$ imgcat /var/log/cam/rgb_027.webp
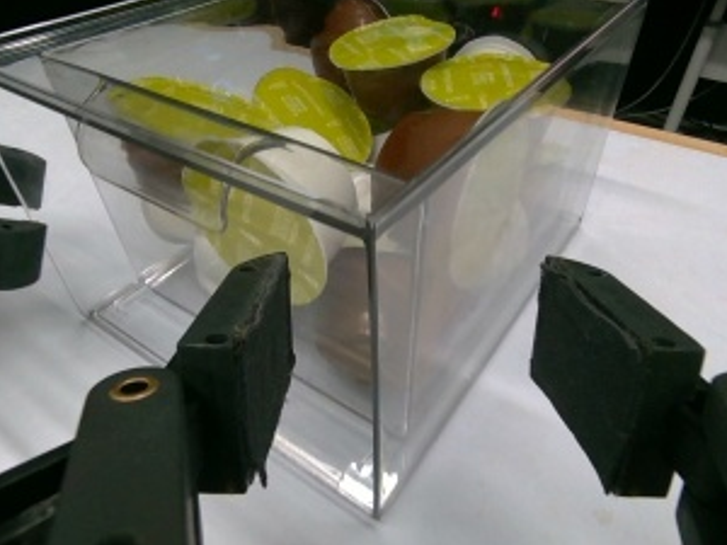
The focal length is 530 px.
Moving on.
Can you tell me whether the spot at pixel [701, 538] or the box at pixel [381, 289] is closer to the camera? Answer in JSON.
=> {"estimate": "spot at pixel [701, 538]"}
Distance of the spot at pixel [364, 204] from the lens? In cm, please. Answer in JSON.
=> {"estimate_cm": 9}
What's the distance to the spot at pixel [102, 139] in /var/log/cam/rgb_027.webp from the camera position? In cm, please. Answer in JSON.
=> {"estimate_cm": 15}
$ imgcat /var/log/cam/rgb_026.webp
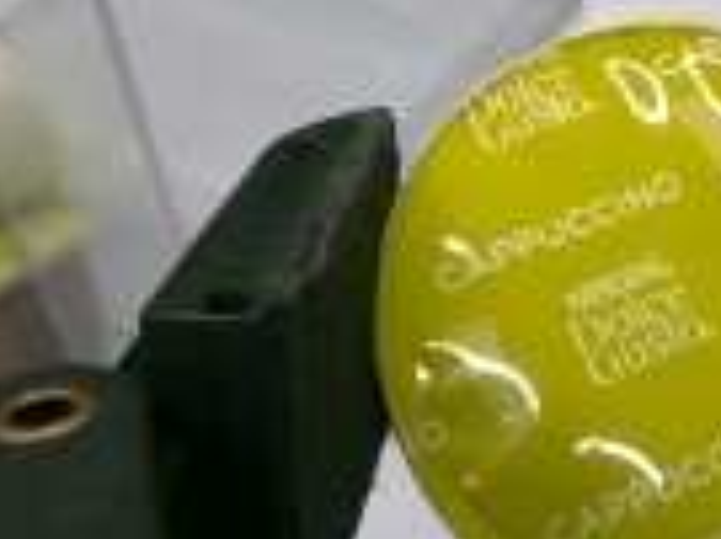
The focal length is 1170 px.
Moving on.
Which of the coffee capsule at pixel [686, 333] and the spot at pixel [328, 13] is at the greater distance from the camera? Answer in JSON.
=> {"estimate": "spot at pixel [328, 13]"}
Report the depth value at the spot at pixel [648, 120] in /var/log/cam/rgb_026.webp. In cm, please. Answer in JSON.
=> {"estimate_cm": 9}
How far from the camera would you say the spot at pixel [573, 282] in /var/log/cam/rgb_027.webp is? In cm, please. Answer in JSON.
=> {"estimate_cm": 9}
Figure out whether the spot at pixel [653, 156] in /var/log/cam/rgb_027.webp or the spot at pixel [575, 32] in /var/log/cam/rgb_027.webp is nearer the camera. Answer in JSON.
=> {"estimate": "spot at pixel [575, 32] in /var/log/cam/rgb_027.webp"}
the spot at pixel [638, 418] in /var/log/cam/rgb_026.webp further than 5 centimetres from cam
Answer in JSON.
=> {"estimate": true}
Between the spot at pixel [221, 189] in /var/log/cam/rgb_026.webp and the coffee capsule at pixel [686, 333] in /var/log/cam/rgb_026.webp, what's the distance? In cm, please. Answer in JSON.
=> {"estimate_cm": 15}
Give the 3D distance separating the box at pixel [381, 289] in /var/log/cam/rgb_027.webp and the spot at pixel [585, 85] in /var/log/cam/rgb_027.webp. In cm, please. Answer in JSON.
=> {"estimate_cm": 12}
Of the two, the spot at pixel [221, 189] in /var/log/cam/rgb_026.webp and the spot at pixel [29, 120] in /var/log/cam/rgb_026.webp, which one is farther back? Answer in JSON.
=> {"estimate": "spot at pixel [221, 189] in /var/log/cam/rgb_026.webp"}
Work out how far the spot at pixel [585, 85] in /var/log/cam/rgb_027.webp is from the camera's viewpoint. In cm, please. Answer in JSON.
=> {"estimate_cm": 18}
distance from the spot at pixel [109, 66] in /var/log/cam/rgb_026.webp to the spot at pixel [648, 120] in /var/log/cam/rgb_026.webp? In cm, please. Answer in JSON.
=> {"estimate_cm": 12}
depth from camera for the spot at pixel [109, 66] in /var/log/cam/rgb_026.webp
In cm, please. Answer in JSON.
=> {"estimate_cm": 19}
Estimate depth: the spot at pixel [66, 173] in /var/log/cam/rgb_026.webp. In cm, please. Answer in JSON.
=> {"estimate_cm": 19}
